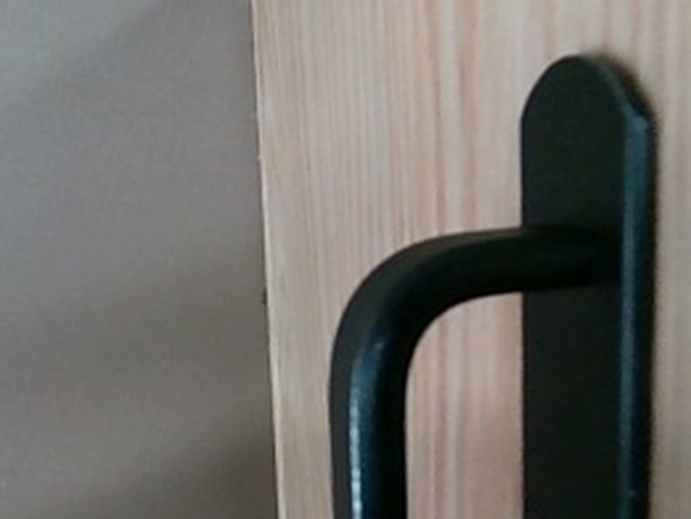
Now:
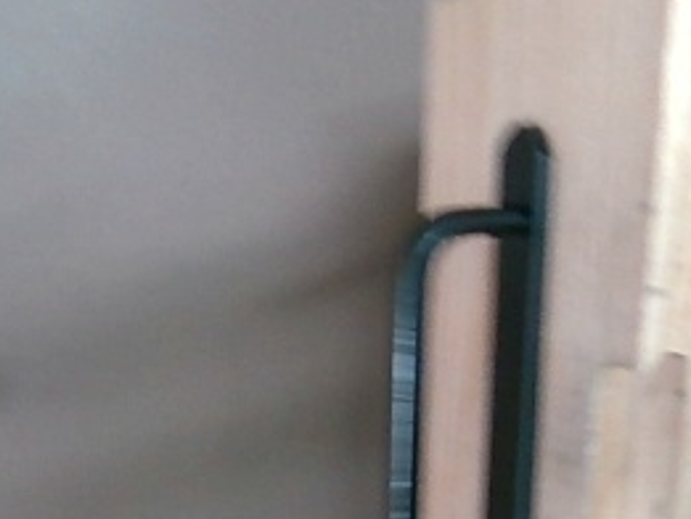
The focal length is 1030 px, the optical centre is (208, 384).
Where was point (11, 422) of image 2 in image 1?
out of view
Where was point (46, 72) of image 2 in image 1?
out of view
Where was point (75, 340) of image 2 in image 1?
out of view
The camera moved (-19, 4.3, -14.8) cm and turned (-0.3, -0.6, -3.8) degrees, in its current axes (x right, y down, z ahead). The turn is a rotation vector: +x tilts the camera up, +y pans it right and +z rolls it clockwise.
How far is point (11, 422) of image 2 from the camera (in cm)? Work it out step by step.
Same point in image 1: out of view, so can't triangulate
Depth by eye ≈ 50.3 cm
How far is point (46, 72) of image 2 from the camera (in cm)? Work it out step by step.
Same point in image 1: out of view, so can't triangulate
Depth by eye ≈ 46.6 cm
